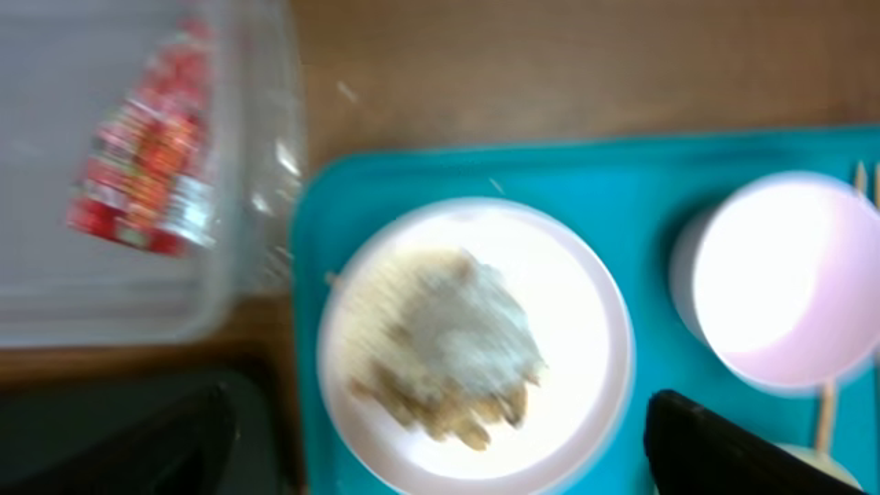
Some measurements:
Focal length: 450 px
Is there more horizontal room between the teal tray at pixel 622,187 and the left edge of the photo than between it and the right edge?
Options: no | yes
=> yes
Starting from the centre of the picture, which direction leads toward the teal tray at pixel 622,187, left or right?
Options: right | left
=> right
